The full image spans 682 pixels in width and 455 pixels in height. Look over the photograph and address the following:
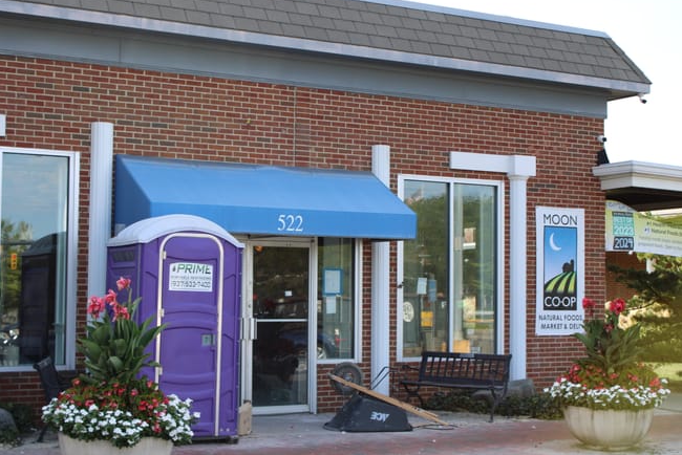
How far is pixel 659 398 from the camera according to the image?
1132 centimetres

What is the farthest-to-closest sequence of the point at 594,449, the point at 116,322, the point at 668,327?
the point at 668,327 > the point at 594,449 > the point at 116,322

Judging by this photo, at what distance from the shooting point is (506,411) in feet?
46.3

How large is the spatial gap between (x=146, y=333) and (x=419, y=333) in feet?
20.3

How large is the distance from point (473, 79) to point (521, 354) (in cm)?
415

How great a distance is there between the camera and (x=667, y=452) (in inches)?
445

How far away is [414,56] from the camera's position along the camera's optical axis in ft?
46.5

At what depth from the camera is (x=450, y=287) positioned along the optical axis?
595 inches

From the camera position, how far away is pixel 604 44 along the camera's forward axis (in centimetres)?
1654

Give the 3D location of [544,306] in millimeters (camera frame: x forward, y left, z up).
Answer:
(15712, -3079, -1201)

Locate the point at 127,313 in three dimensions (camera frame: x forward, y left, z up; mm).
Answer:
(9313, 1918, -777)

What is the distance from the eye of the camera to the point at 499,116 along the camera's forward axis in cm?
1553

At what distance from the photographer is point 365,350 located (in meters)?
14.3

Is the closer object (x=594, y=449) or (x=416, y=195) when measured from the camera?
(x=594, y=449)

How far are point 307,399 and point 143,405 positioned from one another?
202 inches

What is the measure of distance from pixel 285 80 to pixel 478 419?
205 inches

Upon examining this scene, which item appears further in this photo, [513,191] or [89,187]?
[513,191]

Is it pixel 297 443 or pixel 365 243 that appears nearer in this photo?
pixel 297 443

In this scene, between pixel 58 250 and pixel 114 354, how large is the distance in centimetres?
357

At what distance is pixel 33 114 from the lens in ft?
40.1

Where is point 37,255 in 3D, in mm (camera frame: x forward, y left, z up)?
(12236, 3585, -328)

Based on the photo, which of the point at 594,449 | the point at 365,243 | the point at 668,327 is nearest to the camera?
the point at 594,449

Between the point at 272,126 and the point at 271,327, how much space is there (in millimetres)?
2671
